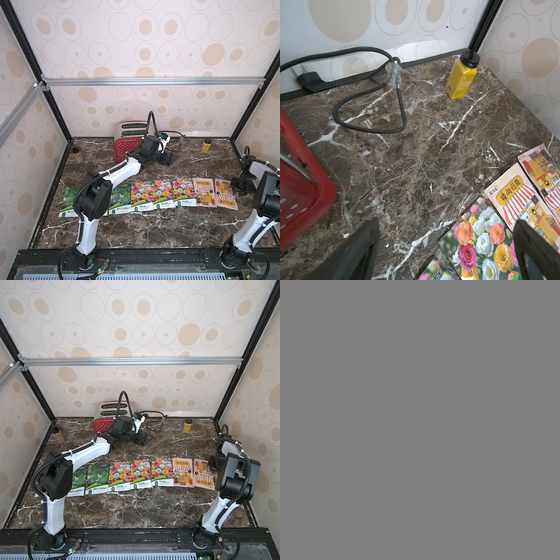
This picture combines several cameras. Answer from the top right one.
what is distance of point (490,155) to the camera
Roughly is fine. 0.34 m
Estimate depth: the yellow bottle @ (460,79). Roughly is fine. 0.34 m
From this vantage point, how far off is point (351,15)? Roughly is fine. 0.33 m
